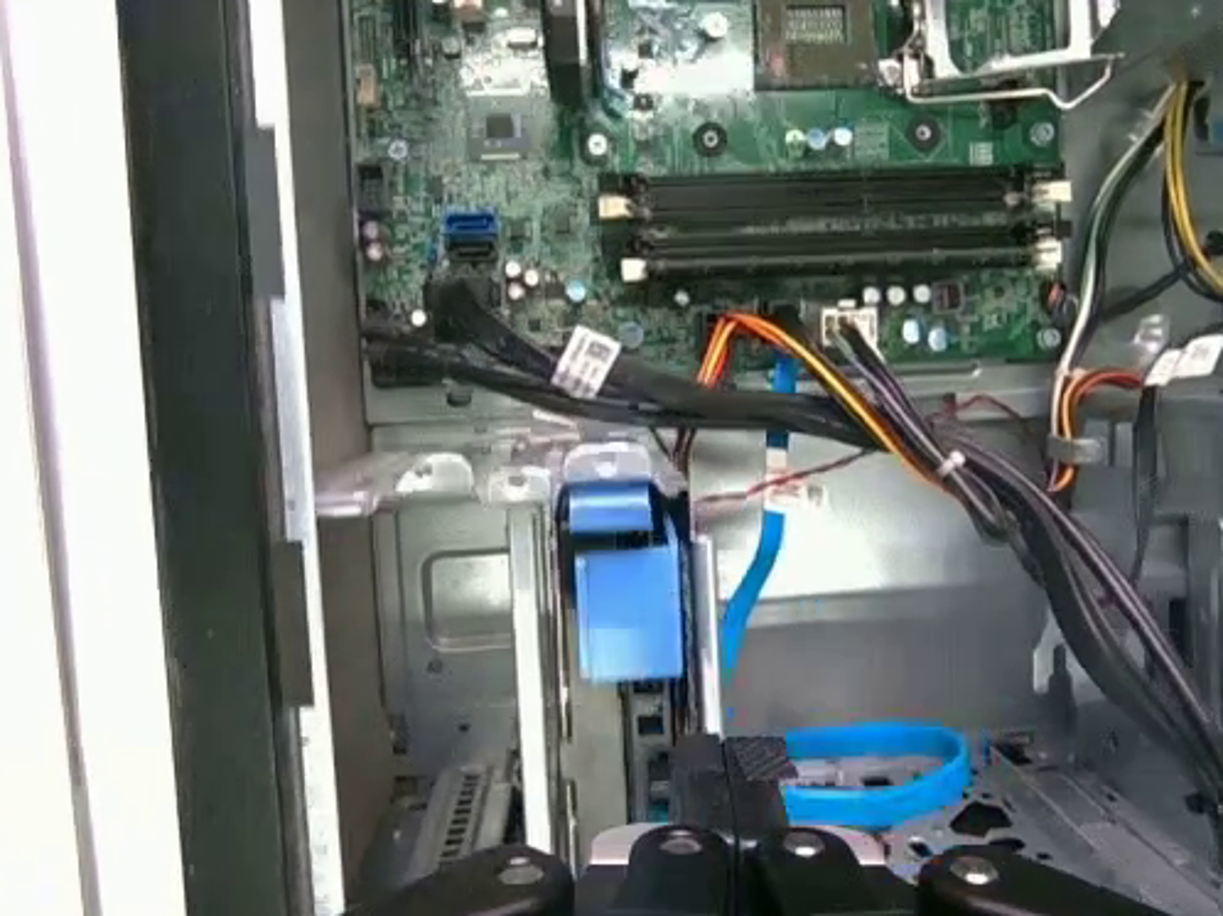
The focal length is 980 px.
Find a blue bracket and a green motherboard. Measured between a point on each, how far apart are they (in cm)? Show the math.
Blue bracket: at (627, 546), depth ~ 20.1 cm
Green motherboard: at (627, 121), depth ~ 33.3 cm
Difference across the image ~ 12.7 cm
Depth difference = 33.3 - 20.1 = 13.2 cm
Straight-line distance = sqrt(difference across the image**2 + depth difference**2) = sqrt(12.7**2 + 13.2**2) = 18.3 cm
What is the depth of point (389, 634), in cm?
34.5
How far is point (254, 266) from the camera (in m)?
0.178
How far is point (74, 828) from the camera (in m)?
0.348
